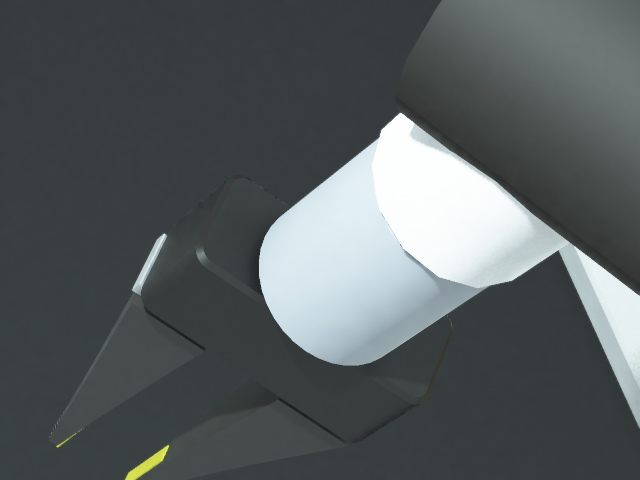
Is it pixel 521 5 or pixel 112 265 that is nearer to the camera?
pixel 521 5

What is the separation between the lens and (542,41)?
0.627 m

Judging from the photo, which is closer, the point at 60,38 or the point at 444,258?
the point at 444,258

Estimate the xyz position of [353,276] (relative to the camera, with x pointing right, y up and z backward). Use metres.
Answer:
(0.010, -0.010, -0.720)

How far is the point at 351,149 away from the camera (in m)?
2.017

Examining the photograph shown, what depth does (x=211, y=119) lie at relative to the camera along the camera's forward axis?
2023mm

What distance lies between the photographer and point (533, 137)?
633 mm

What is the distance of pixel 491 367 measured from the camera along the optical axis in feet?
6.411

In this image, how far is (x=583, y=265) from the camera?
1.064 meters

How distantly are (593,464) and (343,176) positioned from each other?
4.049 feet

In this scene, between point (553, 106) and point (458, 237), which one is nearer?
point (553, 106)

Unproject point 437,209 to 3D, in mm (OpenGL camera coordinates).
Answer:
(32, 8, -681)

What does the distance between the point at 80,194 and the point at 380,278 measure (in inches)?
51.13

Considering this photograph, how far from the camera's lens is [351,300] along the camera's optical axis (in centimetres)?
72.7

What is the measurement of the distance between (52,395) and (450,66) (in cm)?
132.8

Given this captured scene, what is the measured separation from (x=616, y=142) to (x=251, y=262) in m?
0.170

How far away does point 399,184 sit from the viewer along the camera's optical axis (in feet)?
2.264

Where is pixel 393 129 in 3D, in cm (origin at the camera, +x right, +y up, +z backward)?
(2.0, 3.1, -70.1)

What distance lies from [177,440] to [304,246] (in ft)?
0.547

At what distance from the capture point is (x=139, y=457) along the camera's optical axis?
6.294ft

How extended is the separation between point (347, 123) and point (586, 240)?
1.386 meters

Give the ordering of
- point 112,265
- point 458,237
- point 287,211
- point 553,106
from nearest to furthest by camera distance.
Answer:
point 553,106 < point 458,237 < point 287,211 < point 112,265

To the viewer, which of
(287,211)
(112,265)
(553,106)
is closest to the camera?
(553,106)
